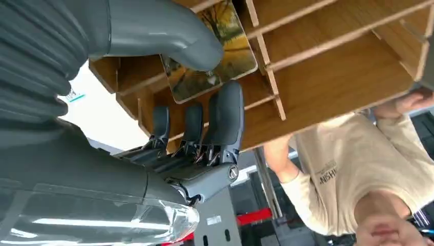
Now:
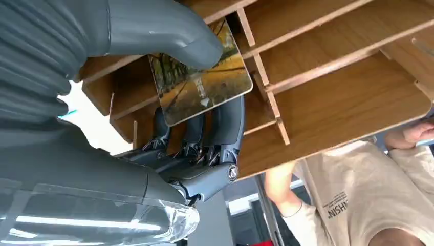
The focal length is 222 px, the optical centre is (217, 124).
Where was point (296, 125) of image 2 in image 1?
[292, 101]
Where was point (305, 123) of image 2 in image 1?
[301, 99]
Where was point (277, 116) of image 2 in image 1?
[275, 93]
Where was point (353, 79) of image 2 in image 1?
[346, 57]
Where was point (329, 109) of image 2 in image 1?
[323, 86]
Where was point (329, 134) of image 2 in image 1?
[323, 109]
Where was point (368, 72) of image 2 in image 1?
[359, 50]
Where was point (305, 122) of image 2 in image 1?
[301, 98]
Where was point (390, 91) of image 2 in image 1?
[378, 69]
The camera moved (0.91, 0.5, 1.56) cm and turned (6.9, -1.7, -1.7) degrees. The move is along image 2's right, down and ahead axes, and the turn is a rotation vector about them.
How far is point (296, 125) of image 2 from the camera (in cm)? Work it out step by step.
Same point in image 1: (292, 101)
Lens distortion: small
Corrected for the turn = (292, 101) rotated by (-6.9, 1.7, 1.7) degrees = (299, 130)
Disparity in y = 130 - 125 = 5 px, too small to triangulate
Depth ≈ 17.5 cm
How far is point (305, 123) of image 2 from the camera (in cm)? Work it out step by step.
Same point in image 1: (301, 99)
Lens distortion: small
Corrected for the turn = (301, 99) rotated by (-6.9, 1.7, 1.7) degrees = (308, 128)
Disparity in y = 128 - 123 = 5 px, too small to triangulate
Depth ≈ 17.2 cm
